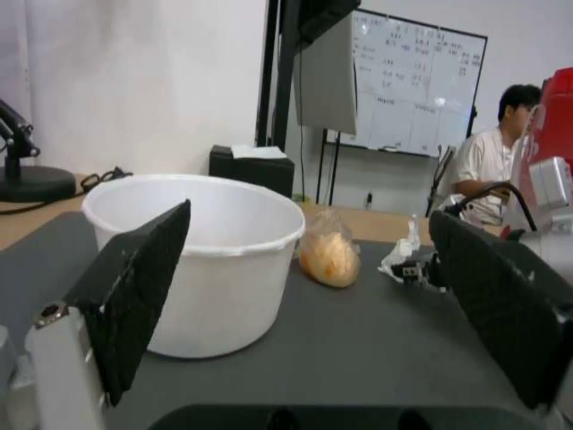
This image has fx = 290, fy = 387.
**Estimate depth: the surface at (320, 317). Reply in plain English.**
Along the camera's viewing axis, the surface at (320, 317) is 35.7 cm out.

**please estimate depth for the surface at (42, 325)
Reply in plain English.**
Seen from the camera, the surface at (42, 325) lies at a depth of 6.7 cm.

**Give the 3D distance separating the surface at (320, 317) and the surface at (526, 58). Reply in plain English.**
The distance separating the surface at (320, 317) and the surface at (526, 58) is roughly 384.9 cm.

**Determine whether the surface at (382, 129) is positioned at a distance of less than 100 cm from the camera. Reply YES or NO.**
NO

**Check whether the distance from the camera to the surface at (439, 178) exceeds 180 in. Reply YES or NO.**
NO

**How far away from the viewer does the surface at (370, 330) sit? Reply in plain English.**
Measured from the camera, the surface at (370, 330) is 34.9 cm away.

